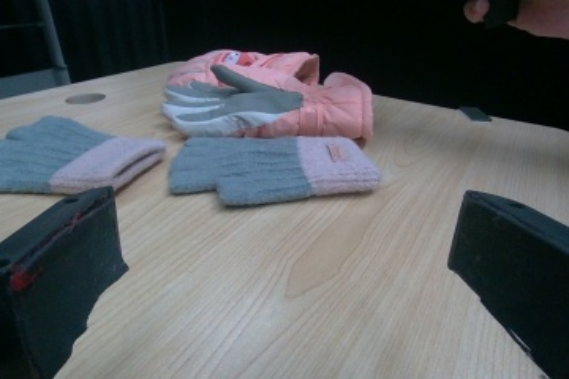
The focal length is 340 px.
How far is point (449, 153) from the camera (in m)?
0.313
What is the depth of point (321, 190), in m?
0.245
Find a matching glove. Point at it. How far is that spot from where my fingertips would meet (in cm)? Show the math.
Where the fingertips would meet: at (282, 212), depth ≈ 11.4 cm
Matching glove: at (267, 106), depth ≈ 32.0 cm
Forward = object depth − fingertip depth = 32.0 − 11.4 = 20.6 cm
Right of the fingertips ≈ 0.4 cm
Down from the fingertips ≈ -8.5 cm
Total distance = √(forward² + right² + down²) = √(20.6² + 0.4² + (-8.5)²) = 22.3 cm
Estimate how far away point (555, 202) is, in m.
0.244
